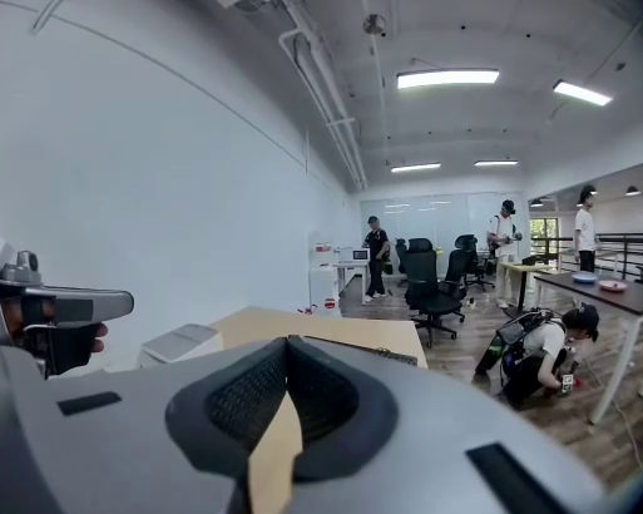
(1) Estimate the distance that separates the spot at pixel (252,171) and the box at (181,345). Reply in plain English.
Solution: They're about 119.2 centimeters apart.
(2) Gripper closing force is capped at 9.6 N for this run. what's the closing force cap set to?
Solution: The closing force cap is 9.6 N.
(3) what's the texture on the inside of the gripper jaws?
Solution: The inner faces have a dark, mesh-like textured surface.
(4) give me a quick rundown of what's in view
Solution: It's a bright room with white walls, strip lights and a wood-look floor, seen over a grey gripper with dark jaws. A light wood-coloured table is right in front, with black office chairs and more tables further back. Several people in caps are around, one of them crouching on the floor at the right.
